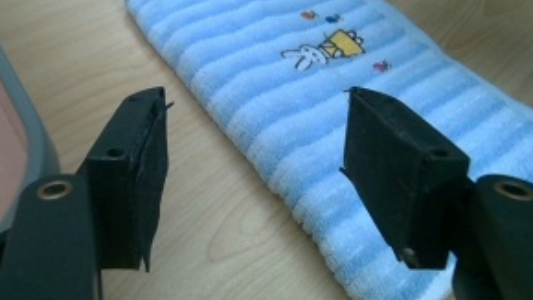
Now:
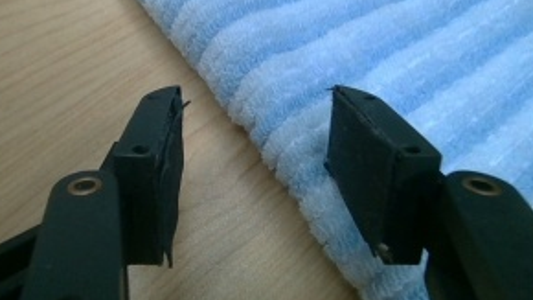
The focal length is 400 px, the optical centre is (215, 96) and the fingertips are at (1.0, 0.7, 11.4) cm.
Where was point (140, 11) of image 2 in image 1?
[202, 112]
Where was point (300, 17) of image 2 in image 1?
[314, 120]
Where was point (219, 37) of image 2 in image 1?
[261, 135]
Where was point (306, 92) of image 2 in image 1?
[320, 172]
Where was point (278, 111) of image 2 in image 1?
[302, 185]
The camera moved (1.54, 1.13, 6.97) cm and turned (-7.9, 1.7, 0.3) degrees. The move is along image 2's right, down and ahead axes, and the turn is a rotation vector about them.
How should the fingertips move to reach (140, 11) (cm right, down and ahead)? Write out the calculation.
In image 1: (202, 112)
Lens distortion: small
With the camera's turn undone = (202, 112) rotated by (7.9, -1.7, -0.3) degrees = (190, 57)
Parallax in x = 190 − 140 = 50 px
Pixels from centre = 190 − 215 = -25 px
Depth = (focal length × move right − pixels from centre × move ahead) ÷ parallax = (400 × 1.54 − (-25) × 6.97) ÷ 50 = (616 − (-174.25)) ÷ 50 = 790.25 ÷ 50 = 15.8 cm
Right of the camera = (x − centre x) × depth ÷ focal length = (140 − 215) × 15.8 ÷ 400 = -3.0 cm
Down from the camera = (y − centre y) × depth ÷ focal length = (11 − 96) × 15.8 ÷ 400 = -3.4 cm
From the fingertips = (right, down, depth) − fingertips = (-3.0, -3.4, 15.8) − (1.0, 0.7, 11.4) = (-4.0, -4.1, 4.4) cm
Would the fingertips close on that exact spot? no
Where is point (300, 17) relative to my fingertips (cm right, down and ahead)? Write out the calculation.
In image 1: (314, 120)
Lens distortion: small
With the camera's turn undone = (314, 120) rotated by (7.9, -1.7, -0.3) degrees = (302, 64)
Parallax in y = 64 − 17 = 47 px
Pixels from centre = 64 − 96 = -32 px
Depth = (focal length × move down − pixels from centre × move ahead) ÷ parallax = (400 × 1.13 − (-32) × 6.97) ÷ 47 = (452 − (-223.04)) ÷ 47 = 675.04 ÷ 47 = 14.4 cm
Right of the camera = (x − centre x) × depth ÷ focal length = (300 − 215) × 14.4 ÷ 400 = 3.1 cm
Down from the camera = (y − centre y) × depth ÷ focal length = (17 − 96) × 14.4 ÷ 400 = -2.8 cm
From the fingertips = (right, down, depth) − fingertips = (3.1, -2.8, 14.4) − (1.0, 0.7, 11.4) = (2.1, -3.5, 3.0) cm
Would the fingertips close on that exact spot? no
